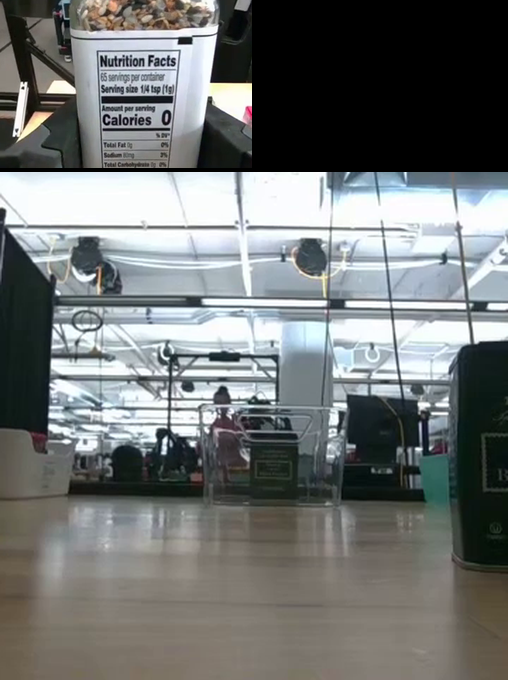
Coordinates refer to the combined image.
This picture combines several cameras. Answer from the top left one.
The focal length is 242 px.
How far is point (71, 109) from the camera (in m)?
0.087
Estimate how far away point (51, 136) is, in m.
0.067
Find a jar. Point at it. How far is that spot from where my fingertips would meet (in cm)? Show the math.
Where the fingertips would meet: at (137, 104), depth ~ 10.9 cm
Jar: at (144, 69), depth ~ 6.8 cm
Ahead = object depth - fingertip depth = 6.8 - 10.9 = -4.1 cm
Right of the fingertips ~ -0.2 cm
Down from the fingertips ~ -1.7 cm
Straight-line distance = sqrt(ahead**2 + right**2 + down**2) = sqrt((-4.1)**2 + (-0.2)**2 + (-1.7)**2) = 4.4 cm
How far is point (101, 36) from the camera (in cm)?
6.6
